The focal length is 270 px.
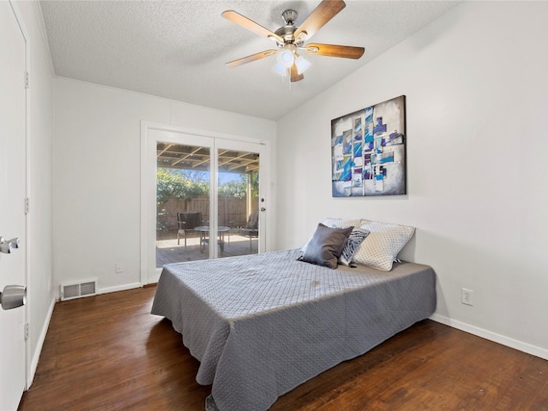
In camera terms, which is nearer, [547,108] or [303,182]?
[547,108]

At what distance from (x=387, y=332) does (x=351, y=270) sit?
1.71 ft

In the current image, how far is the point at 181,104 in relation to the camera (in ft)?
12.2

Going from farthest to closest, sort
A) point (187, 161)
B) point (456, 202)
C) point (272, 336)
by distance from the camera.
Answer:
point (187, 161) → point (456, 202) → point (272, 336)

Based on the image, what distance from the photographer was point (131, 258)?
11.1 feet

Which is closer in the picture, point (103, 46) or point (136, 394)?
point (136, 394)

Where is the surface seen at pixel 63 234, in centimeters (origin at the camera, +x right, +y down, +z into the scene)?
(-226, 31, 302)

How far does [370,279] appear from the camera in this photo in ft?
6.65

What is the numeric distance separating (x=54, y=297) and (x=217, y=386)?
8.41ft

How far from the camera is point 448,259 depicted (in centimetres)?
229

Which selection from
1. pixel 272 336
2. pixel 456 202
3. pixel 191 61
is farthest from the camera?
pixel 191 61

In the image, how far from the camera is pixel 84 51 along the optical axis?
259 centimetres

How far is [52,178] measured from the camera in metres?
2.92

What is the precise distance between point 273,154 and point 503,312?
3446 millimetres

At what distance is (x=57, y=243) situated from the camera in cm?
299

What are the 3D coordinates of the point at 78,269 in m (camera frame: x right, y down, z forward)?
(-2.15, 0.70, 3.09)

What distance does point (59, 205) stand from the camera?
300 centimetres

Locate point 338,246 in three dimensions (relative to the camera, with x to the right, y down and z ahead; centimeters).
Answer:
(59, 38, 248)

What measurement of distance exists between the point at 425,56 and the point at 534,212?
1.59 metres

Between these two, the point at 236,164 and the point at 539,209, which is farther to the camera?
the point at 236,164

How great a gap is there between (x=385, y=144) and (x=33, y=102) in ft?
9.29

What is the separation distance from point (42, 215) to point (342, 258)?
250 centimetres

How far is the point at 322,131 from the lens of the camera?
3.56 metres
